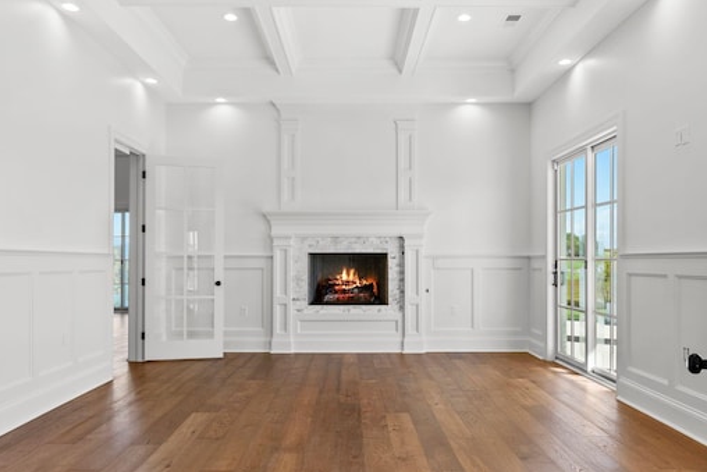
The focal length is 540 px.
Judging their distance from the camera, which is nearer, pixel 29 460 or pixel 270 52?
pixel 29 460

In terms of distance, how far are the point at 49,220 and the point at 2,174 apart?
0.56 meters

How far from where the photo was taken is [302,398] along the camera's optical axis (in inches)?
157

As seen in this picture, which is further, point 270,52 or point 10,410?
point 270,52

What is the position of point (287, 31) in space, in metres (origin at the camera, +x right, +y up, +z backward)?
(-0.60, 1.84, -4.97)

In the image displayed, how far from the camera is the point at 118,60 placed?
192 inches

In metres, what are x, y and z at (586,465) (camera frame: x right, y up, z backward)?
(1.16, -1.14, -2.68)

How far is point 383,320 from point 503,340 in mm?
1392

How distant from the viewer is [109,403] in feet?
12.7

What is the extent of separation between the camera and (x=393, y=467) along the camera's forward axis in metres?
2.64

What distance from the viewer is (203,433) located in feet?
10.4

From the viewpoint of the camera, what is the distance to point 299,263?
6205mm

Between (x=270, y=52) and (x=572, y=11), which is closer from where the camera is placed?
(x=572, y=11)

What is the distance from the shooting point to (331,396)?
409 cm

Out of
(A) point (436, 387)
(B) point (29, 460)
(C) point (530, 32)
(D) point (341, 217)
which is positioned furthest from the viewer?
(D) point (341, 217)

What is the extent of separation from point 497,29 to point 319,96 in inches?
77.6

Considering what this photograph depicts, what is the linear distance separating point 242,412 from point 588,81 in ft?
12.9

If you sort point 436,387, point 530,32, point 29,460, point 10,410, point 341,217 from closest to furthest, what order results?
point 29,460, point 10,410, point 436,387, point 530,32, point 341,217

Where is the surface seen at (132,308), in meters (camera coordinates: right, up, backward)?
(-2.30, -0.76, -5.64)

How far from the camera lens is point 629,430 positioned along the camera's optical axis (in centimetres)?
326

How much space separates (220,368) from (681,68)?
14.5 feet

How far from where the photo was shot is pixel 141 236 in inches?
223

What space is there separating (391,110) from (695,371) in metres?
5.41
